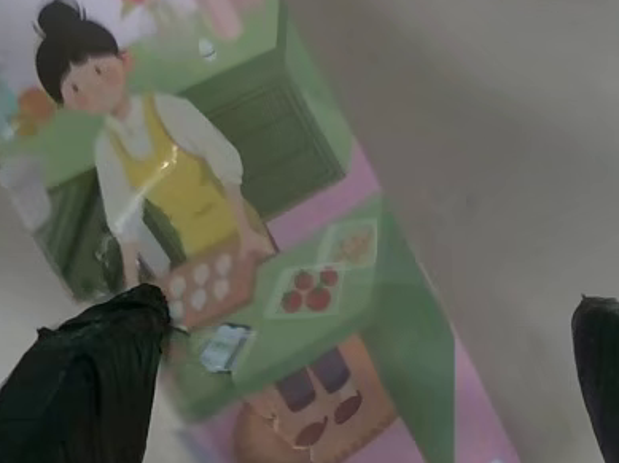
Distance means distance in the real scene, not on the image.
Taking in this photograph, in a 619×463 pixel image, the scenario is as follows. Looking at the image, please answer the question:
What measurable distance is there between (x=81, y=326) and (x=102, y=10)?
0.047 meters

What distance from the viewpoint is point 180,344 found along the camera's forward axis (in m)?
0.103

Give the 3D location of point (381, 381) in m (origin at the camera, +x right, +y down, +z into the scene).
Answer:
(0.013, 0.027, 0.114)

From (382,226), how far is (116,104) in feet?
0.163

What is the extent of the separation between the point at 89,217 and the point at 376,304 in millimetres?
51

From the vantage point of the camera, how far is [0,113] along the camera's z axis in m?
0.091

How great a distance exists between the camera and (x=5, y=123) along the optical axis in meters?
0.091

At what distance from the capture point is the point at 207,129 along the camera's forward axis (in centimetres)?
10.2

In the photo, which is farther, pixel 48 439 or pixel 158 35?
pixel 158 35

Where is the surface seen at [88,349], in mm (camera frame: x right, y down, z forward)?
(-26, 14, 74)

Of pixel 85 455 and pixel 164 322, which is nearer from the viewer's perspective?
pixel 85 455

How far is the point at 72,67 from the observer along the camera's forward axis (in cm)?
9.3

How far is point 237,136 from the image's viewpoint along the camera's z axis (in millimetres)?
104

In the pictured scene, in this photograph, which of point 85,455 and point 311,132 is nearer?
point 85,455

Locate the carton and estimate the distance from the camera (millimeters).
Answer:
(268, 279), 107 millimeters

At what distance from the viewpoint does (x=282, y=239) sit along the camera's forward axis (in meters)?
0.107

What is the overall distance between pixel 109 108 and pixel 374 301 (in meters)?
0.055

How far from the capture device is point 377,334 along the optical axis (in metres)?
0.113
